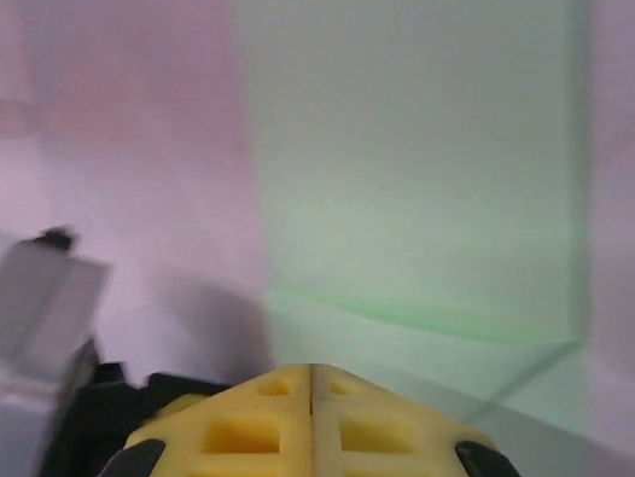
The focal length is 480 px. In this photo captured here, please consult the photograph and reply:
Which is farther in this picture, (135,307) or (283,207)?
(135,307)

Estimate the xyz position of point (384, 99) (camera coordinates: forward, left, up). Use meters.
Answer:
(0.121, -0.017, 0.036)

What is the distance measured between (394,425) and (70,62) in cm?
25.7

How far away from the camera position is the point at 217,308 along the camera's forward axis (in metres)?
0.197

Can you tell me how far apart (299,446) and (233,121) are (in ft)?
0.408

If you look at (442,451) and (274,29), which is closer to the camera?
(442,451)

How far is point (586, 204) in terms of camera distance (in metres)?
0.096

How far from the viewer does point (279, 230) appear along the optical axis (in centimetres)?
16.0

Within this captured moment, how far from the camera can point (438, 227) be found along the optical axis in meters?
0.119

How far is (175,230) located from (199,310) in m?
0.037

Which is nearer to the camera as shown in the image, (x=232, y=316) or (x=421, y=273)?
(x=421, y=273)

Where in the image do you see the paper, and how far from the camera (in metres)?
[427, 146], 0.116 metres

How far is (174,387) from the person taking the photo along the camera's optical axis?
0.163m

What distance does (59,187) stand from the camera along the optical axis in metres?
0.295

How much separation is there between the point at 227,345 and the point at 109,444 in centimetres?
6.2

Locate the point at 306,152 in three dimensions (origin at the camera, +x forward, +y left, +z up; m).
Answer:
(0.144, 0.004, 0.026)

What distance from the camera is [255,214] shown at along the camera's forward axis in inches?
6.56

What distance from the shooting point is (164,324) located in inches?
9.16
